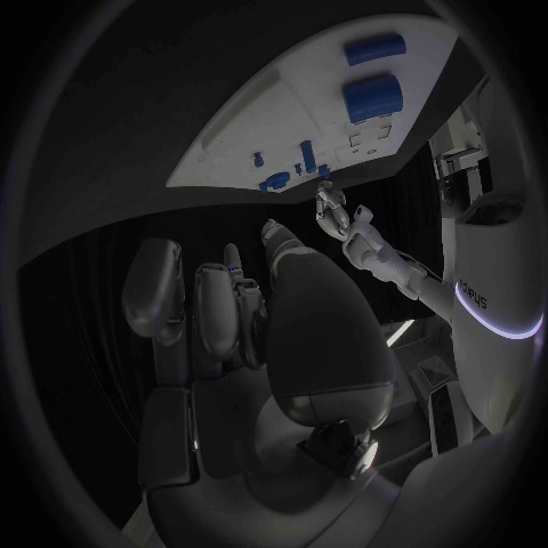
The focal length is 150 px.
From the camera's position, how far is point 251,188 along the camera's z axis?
1.290ft

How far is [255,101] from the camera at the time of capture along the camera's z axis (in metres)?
0.103

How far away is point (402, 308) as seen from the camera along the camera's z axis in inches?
43.50

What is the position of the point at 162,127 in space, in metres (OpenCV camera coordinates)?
(-0.112, -0.121, 0.108)

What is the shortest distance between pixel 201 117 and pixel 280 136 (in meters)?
0.099

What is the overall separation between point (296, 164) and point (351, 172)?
0.283 metres

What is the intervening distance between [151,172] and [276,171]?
0.840 ft

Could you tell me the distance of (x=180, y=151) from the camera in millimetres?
158

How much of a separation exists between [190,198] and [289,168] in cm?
23.6

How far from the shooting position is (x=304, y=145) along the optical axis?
0.192 m

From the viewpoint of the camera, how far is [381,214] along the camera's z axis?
3.637 feet

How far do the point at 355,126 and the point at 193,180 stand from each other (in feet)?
0.890

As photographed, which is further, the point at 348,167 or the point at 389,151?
the point at 348,167

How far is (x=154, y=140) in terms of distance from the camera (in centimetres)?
11.8

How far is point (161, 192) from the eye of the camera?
229 mm

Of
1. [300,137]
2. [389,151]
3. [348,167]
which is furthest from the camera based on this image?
[348,167]

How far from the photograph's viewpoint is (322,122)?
0.167 m

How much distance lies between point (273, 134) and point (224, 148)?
0.062 meters

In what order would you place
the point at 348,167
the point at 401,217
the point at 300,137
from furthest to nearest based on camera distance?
the point at 401,217 → the point at 348,167 → the point at 300,137

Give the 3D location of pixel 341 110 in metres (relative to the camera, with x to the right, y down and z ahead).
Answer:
(0.092, -0.168, 0.142)

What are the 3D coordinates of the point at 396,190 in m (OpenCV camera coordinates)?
(1.118, -0.586, 1.005)

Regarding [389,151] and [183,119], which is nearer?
[183,119]

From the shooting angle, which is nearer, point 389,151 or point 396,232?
point 389,151
